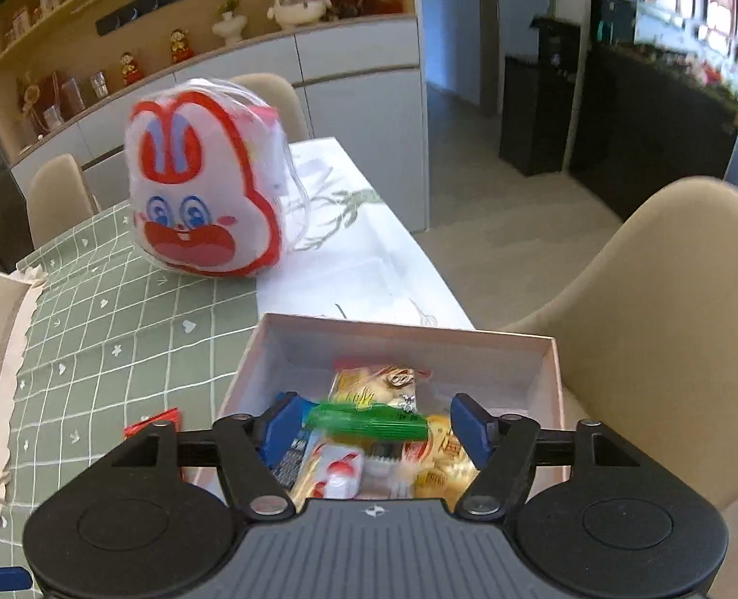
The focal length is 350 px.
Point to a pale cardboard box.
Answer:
(544, 370)

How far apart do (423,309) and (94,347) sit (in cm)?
37.3

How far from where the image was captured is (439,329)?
0.714ft

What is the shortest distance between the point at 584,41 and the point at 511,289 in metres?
1.473

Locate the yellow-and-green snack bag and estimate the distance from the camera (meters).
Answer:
(375, 399), 0.211 meters

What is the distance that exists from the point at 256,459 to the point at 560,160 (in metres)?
2.369

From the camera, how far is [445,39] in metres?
2.599

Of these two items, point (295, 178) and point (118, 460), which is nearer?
point (118, 460)

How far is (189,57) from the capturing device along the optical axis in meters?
1.027

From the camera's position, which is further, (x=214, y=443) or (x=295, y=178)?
(x=295, y=178)

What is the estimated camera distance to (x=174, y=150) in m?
0.272

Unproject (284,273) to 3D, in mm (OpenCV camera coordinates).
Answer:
(-87, -27, 366)

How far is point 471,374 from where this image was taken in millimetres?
234

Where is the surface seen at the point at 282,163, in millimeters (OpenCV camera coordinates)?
(-79, -124, 305)

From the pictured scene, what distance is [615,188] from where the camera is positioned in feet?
5.212

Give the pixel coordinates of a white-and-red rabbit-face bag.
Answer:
(202, 192)

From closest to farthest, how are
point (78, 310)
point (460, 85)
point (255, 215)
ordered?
point (255, 215) → point (78, 310) → point (460, 85)

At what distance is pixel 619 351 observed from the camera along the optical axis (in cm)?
41.6

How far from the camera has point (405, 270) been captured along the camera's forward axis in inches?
13.47

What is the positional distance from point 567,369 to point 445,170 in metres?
1.749

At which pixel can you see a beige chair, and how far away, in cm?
(660,298), 35.2 cm
